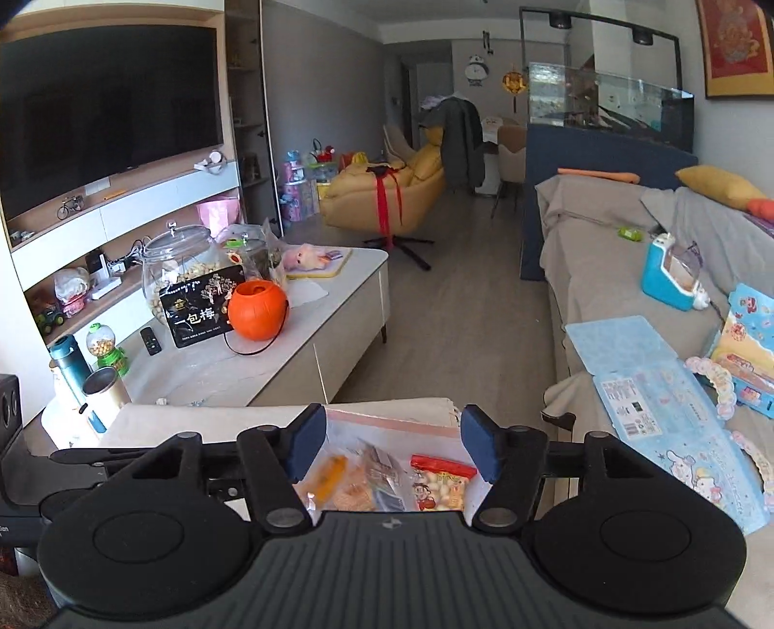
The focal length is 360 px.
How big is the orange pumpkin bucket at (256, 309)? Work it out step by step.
Physical span ~ 15.2 cm
Edges: (251, 341), (263, 279)
Span in the image = sqrt((263 - 251)**2 + (341 - 279)**2) = 63 px
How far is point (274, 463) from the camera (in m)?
0.07
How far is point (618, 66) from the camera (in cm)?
206.9
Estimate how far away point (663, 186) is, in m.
1.34
